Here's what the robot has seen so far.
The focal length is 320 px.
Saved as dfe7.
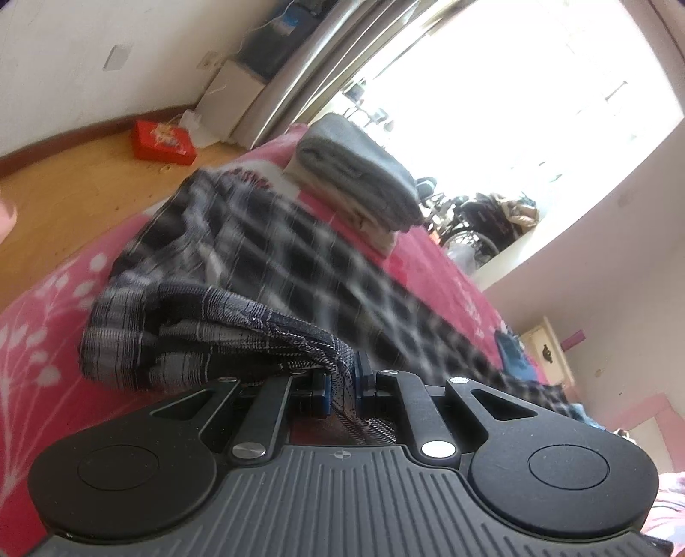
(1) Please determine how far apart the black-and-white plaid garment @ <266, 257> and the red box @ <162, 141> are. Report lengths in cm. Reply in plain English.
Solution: The segment joining the black-and-white plaid garment @ <266, 257> and the red box @ <162, 141> has a length of 97.2 cm.
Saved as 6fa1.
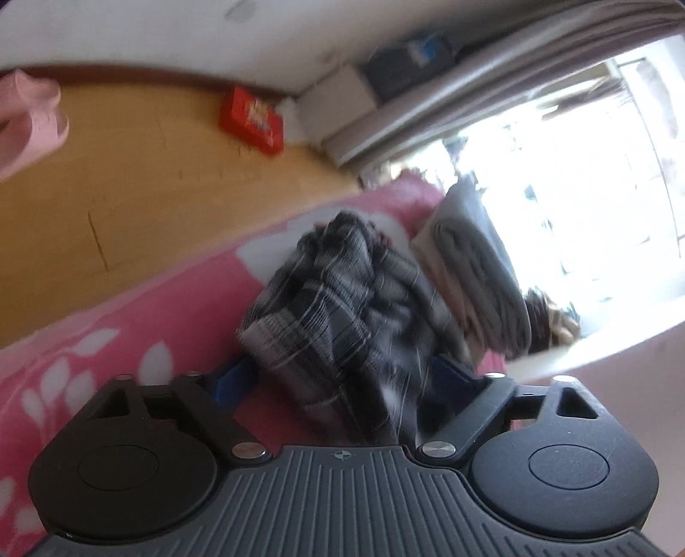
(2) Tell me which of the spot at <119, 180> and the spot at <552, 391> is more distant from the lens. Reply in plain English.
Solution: Out of the spot at <119, 180> and the spot at <552, 391>, the one further from the camera is the spot at <119, 180>.
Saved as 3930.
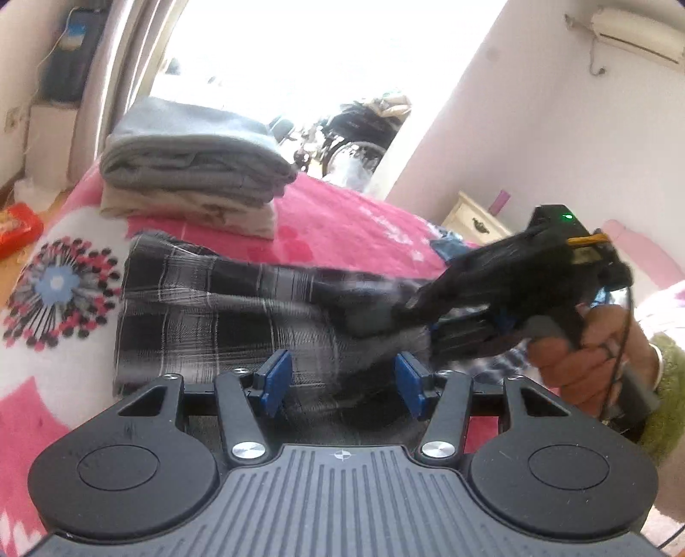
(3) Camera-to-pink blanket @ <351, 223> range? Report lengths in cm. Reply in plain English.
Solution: The distance between the lens and the pink blanket @ <351, 223> is 57.9 cm.
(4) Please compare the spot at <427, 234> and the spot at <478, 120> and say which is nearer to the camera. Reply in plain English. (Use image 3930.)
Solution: Comparing how far the spot at <427, 234> and the spot at <478, 120> are from the camera, the nearer is the spot at <427, 234>.
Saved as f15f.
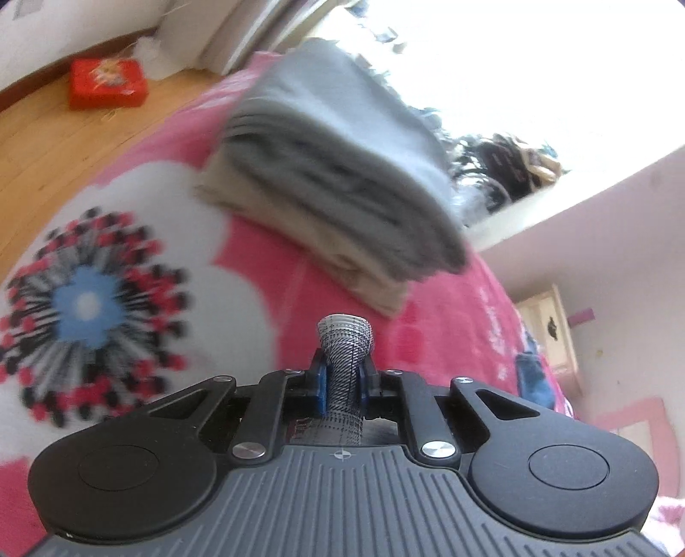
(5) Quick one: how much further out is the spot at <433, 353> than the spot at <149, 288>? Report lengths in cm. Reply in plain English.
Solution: The spot at <433, 353> is more remote from the camera than the spot at <149, 288> by 19.7 cm.
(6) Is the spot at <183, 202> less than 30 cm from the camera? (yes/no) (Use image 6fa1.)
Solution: no
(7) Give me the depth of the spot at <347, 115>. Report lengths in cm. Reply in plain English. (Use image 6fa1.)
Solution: Relative to the camera, the spot at <347, 115> sits at a depth of 117.6 cm.
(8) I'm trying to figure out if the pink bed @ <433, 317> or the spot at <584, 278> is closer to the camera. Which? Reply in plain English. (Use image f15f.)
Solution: Of the pink bed @ <433, 317> and the spot at <584, 278>, the camera is closer to the pink bed @ <433, 317>.
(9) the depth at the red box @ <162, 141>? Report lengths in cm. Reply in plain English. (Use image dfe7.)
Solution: The estimated depth of the red box @ <162, 141> from the camera is 93.1 cm.
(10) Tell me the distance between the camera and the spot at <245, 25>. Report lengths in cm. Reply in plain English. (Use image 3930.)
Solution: The range from the camera to the spot at <245, 25> is 157.0 cm.
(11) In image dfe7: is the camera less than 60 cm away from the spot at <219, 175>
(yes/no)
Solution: yes
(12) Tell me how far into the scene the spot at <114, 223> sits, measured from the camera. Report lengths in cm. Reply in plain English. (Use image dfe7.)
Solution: The spot at <114, 223> sits 69.8 cm from the camera.
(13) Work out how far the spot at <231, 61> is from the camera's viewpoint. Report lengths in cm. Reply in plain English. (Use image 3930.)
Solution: The depth of the spot at <231, 61> is 159.7 cm.
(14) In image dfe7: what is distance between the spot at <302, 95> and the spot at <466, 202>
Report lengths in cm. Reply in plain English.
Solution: The distance of the spot at <302, 95> from the spot at <466, 202> is about 137.1 cm.
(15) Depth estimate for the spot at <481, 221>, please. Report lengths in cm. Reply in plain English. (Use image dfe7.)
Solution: Relative to the camera, the spot at <481, 221> sits at a depth of 210.4 cm.
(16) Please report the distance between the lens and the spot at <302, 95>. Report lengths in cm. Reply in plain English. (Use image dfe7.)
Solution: Measured from the camera, the spot at <302, 95> is 132.1 cm away.
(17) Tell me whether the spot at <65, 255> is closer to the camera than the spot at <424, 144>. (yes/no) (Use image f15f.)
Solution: yes
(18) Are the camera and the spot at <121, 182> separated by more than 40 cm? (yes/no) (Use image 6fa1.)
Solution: yes
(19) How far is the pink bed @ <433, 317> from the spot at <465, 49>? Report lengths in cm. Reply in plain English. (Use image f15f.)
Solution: The real-world distance between the pink bed @ <433, 317> and the spot at <465, 49> is approximately 261.6 cm.
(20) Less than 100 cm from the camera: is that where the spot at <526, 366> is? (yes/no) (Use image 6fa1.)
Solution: no
